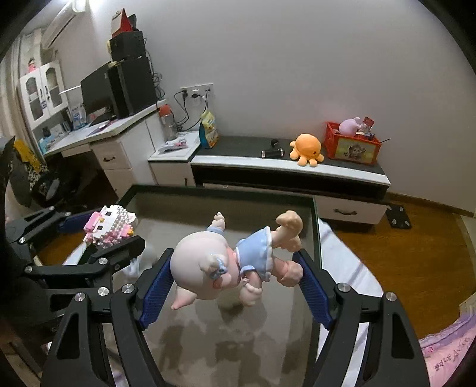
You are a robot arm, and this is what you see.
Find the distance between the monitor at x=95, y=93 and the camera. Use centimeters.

95.0

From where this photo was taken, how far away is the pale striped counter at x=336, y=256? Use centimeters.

20.7

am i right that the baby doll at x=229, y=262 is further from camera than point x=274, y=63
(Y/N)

N

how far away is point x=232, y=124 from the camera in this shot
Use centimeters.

117.5

